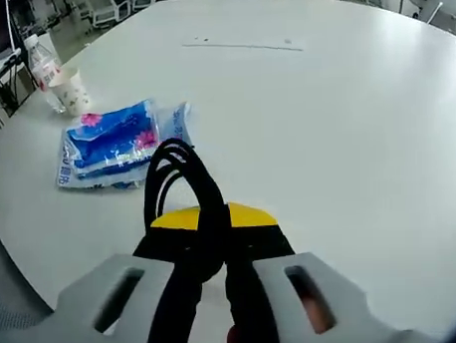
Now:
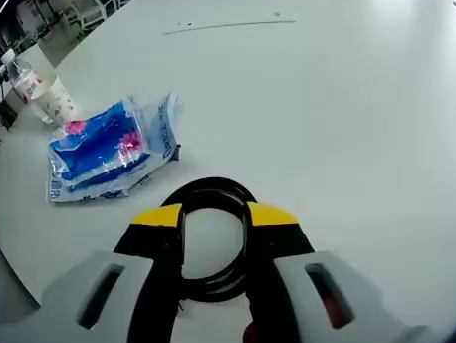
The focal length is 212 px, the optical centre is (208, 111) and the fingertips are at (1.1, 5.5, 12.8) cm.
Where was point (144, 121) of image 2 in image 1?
[159, 123]
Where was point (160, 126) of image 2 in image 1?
[175, 129]
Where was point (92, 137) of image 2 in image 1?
[110, 131]
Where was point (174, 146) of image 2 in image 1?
[190, 146]
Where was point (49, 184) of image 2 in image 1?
[58, 169]
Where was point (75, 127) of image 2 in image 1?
[90, 119]
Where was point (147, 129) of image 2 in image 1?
[161, 130]
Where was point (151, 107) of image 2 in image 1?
[166, 111]
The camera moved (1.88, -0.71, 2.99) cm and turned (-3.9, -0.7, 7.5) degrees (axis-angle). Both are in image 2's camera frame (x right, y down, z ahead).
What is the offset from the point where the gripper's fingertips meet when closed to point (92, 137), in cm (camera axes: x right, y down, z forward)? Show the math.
In image 1: (110, 131)
Lens distortion: too large to triangulate
Depth by eye ~ 22.0 cm
Right of the camera ~ -13.6 cm
Down from the camera ~ 3.0 cm
Offset = (right, down, depth) - fingertips = (-13.6, 3.0, 22.0) - (1.1, 5.5, 12.8) = (-14.7, -2.5, 9.2) cm
Would the fingertips close on that exact spot? no
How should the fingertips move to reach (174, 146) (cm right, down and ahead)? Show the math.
In image 1: (190, 146)
Lens distortion: small
Without the rotation = (190, 146) rotated by (3.9, 0.7, -7.5) degrees = (196, 133)
Disparity in x = 196 - 174 = 22 px
Pixels from centre = 196 - 208 = -12 px
Depth = (focal length * move right - pixels from centre * move ahead) / disparity = (212 * 1.88 - (-12) * 2.99) / 22 = (398.56 - (-35.88)) / 22 = 434.44 / 22 = 19.7 cm
Right of the camera = (x - centre x) * depth / focal length = (174 - 208) * 19.7 / 212 = -3.2 cm
Down from the camera = (y - centre y) * depth / focal length = (146 - 111) * 19.7 / 212 = 3.3 cm
Offset = (right, down, depth) - fingertips = (-3.2, 3.3, 19.7) - (1.1, 5.5, 12.8) = (-4.3, -2.2, 6.9) cm
Would the fingertips close on that exact spot? no
